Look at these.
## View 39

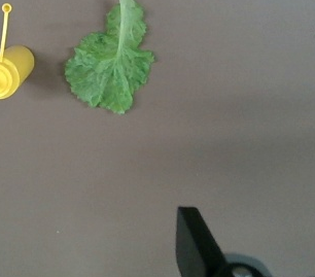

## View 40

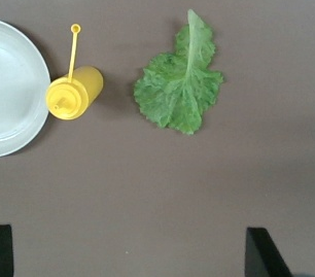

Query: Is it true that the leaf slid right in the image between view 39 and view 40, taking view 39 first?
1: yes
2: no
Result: 1: yes
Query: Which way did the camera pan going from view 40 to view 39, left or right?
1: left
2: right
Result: 2: right
